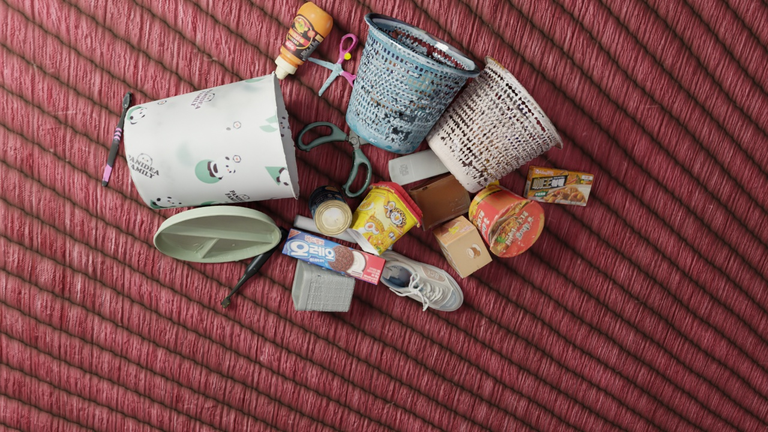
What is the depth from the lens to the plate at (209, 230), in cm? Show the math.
Opposite edges: (155, 234), (281, 234)
Real size across the view ≈ 23.8 cm
Size in pixels = 281 − 155 = 126 px
Focal length ≈ 550 px
Distance from the camera = focal length × real size ÷ size in pixels = 550 × 23.8 ÷ 126 = 103.9 cm
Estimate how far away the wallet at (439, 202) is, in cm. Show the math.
Opposite edges: (421, 221), (470, 199)
Real size across the view ≈ 11.6 cm
Size in pixels = √((470 − 421)² + (221 − 199)²) = 54 px
Distance from the camera = focal length × real size ÷ size in pixels = 550 × 11.6 ÷ 54 = 118.1 cm
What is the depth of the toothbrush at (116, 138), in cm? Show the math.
Opposite edges: (129, 92), (104, 186)
Real size across the view ≈ 18.0 cm
Size in pixels = √((129 − 104)² + (186 − 92)²) = 97 px
Distance from the camera = focal length × real size ÷ size in pixels = 550 × 18.0 ÷ 97 = 102.1 cm
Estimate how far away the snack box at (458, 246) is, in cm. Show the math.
Opposite edges: (449, 220), (475, 271)
Real size across the view ≈ 12.4 cm
Size in pixels = √((475 − 449)² + (271 − 220)²) = 57 px
Distance from the camera = focal length × real size ÷ size in pixels = 550 × 12.4 ÷ 57 = 119.6 cm
